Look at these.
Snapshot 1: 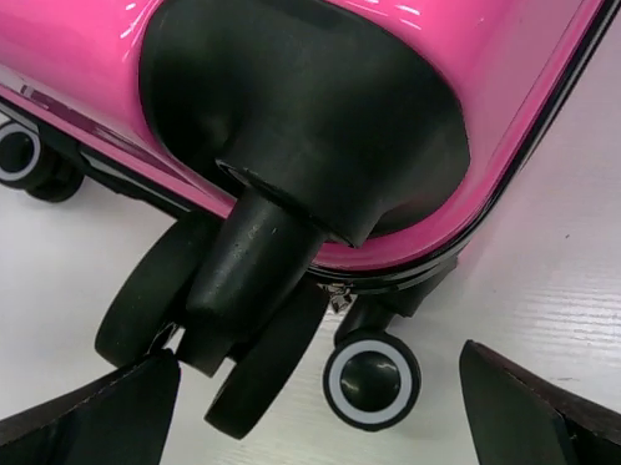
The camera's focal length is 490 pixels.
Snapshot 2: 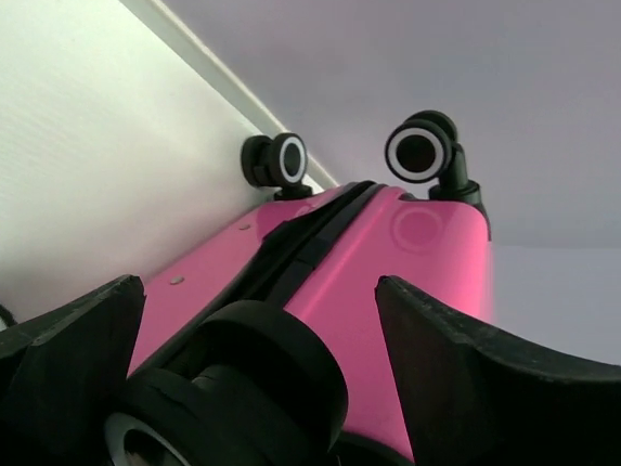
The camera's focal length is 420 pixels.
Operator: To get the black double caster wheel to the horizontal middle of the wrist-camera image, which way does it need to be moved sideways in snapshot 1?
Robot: Right.
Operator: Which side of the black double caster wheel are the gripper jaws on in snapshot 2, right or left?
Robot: Left.
